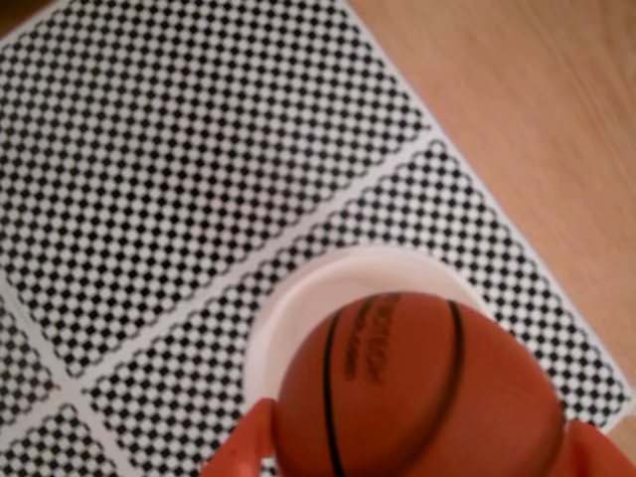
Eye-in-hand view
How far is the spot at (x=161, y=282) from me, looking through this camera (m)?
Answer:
Its depth is about 0.213 metres.
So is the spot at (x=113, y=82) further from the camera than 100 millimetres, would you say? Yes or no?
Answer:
yes
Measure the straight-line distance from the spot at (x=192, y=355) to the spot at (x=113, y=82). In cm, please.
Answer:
approx 17.8 centimetres
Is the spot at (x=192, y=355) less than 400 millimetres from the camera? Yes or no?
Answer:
yes
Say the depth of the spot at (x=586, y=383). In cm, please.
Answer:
I'd estimate 21.6 centimetres.
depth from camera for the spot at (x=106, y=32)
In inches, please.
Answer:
Roughly 8.7 inches from the viewpoint.
